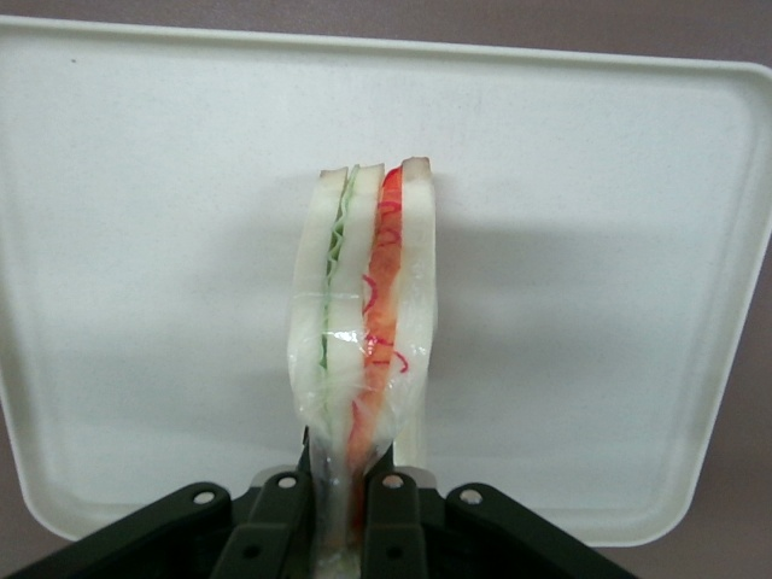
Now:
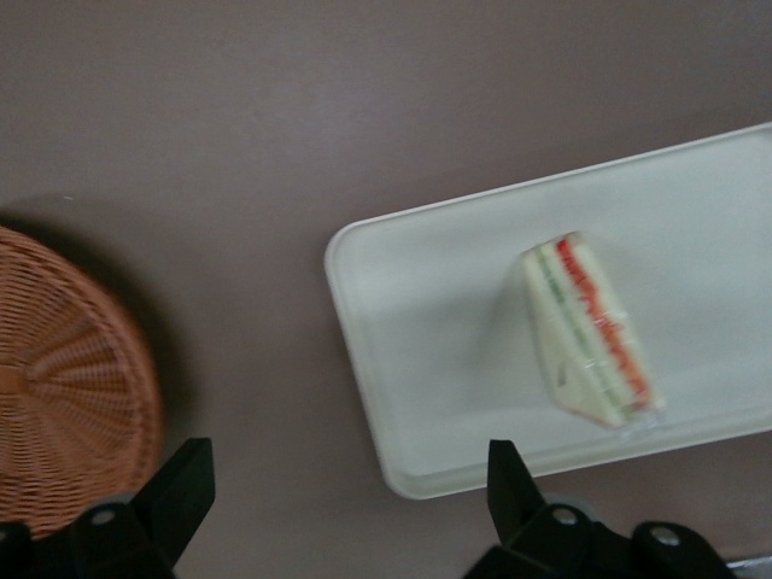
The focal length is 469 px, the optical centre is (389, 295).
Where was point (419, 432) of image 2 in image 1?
[102, 432]
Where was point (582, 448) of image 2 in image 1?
hidden
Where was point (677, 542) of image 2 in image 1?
on the gripper
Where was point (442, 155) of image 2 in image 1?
out of view
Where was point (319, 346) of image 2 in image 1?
out of view
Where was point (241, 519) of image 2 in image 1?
out of view
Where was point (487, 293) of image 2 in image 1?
[246, 230]
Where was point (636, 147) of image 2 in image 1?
[540, 44]
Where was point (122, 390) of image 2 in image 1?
out of view
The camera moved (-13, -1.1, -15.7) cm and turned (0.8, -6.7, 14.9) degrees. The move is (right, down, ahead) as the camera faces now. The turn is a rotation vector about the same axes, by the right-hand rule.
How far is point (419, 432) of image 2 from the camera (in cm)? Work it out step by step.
In image 1: (102, 432)
Lens distortion: small
Without the rotation = (102, 432) rotated by (-0.8, 6.7, -14.9) degrees = (213, 490)
Shift in x = 213 - 419 = -206 px
Pixels from centre = 213 - 389 = -176 px
Depth = (focal length · move right - pixels from centre · move ahead) / shift = (469 · (-13) - (-176) · (-15.7)) / (-206) = (-6097 - 2763.2) / (-206) = -8860.2 / (-206) = 43.0 cm
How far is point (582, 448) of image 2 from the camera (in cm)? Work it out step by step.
In image 1: hidden, so can't triangulate
Depth ≈ 42.9 cm
